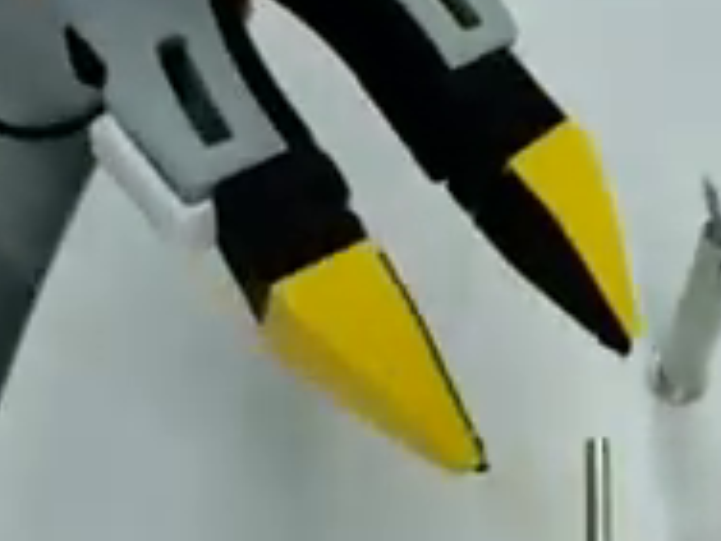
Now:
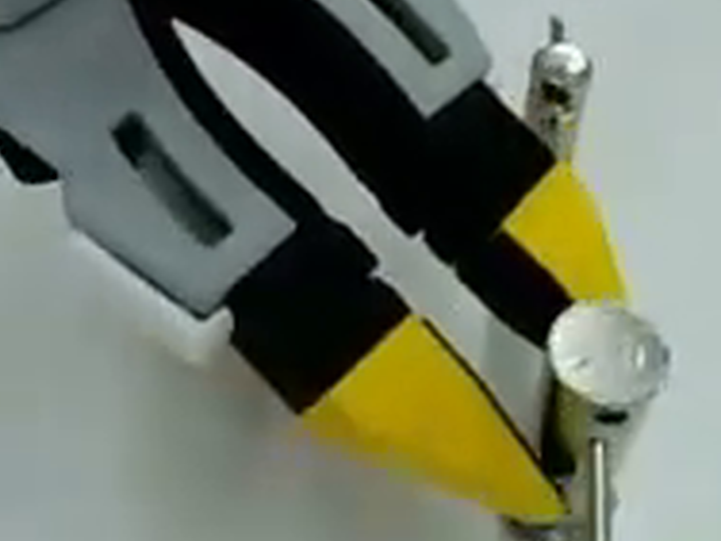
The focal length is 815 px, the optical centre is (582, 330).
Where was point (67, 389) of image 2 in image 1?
[256, 521]
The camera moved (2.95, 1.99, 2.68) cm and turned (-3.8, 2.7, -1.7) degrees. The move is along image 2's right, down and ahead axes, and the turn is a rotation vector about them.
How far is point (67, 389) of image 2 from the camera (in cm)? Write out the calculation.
Match in image 1: (256, 521)
Lens distortion: too large to triangulate
Estimated depth ≈ 17.0 cm
